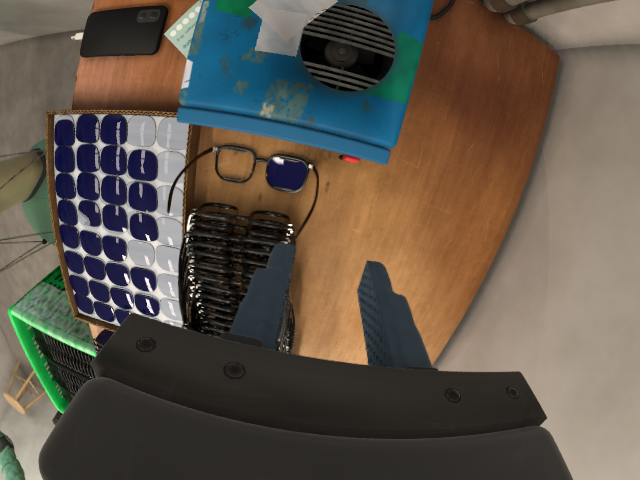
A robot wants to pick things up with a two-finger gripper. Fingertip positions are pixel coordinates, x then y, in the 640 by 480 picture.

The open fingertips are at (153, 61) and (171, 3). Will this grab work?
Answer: No

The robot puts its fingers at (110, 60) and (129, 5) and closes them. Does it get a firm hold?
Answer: Yes

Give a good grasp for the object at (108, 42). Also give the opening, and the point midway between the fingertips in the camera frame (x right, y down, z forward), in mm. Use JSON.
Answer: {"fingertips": [[110, 61], [122, 6]], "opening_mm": 90, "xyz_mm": [-298, -303, 277]}

